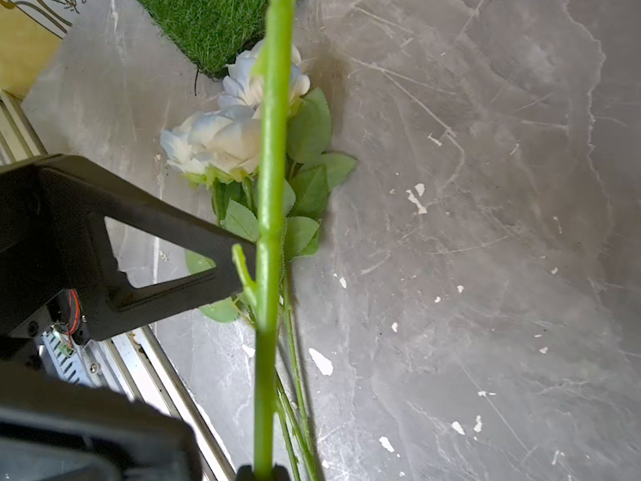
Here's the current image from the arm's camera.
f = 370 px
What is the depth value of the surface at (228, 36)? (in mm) 404 mm.
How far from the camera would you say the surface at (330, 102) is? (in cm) 37.0 cm.
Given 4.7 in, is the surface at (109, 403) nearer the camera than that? Yes.
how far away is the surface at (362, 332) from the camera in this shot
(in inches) 12.5 in.
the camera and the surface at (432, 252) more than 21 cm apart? Yes.
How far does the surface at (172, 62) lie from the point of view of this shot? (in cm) 43.5 cm.
